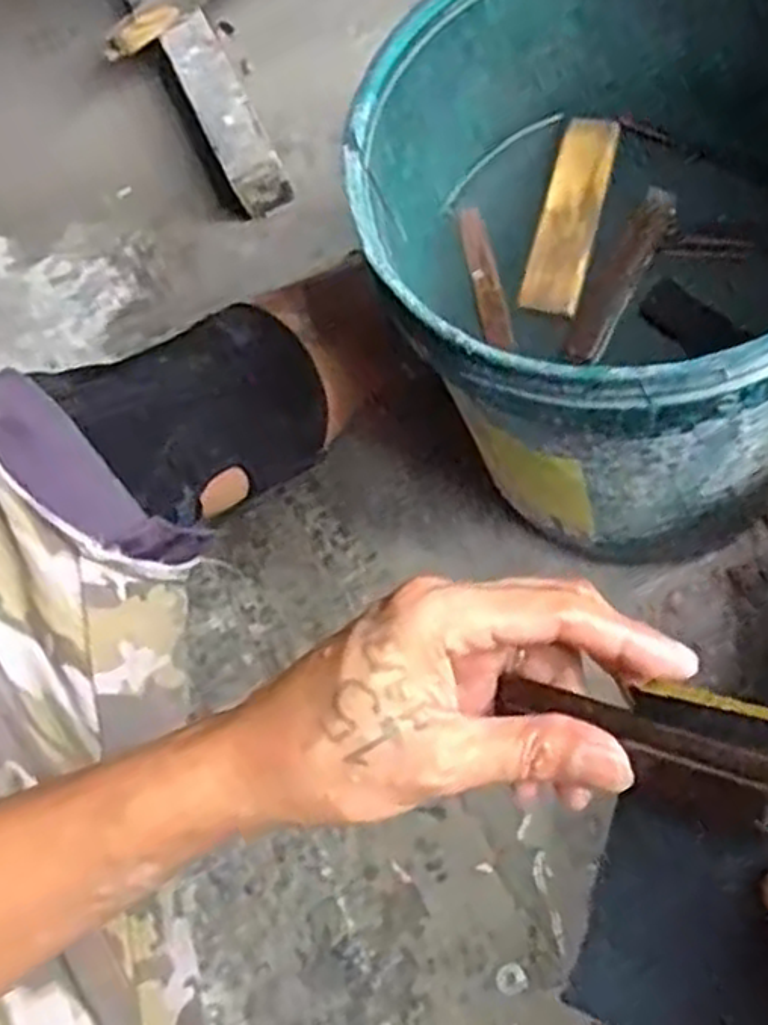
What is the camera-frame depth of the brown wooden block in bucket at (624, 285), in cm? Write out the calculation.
Edges: (665, 190), (572, 362)
Physical size across the view ≈ 12.4 cm
Apparent size = √((665 − 572)² + (362 − 190)²) = 196 px
Focal length ≈ 990 px
Distance = focal length × physical size / apparent size = 990 × 12.4 / 196 = 62.6 cm
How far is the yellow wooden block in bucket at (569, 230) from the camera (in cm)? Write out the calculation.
Edges: (594, 117), (543, 313)
Physical size across the view ≈ 13.2 cm
Apparent size = √((594 − 543)² + (313 − 117)²) = 203 px
Distance = focal length × physical size / apparent size = 990 × 13.2 / 203 = 64.4 cm
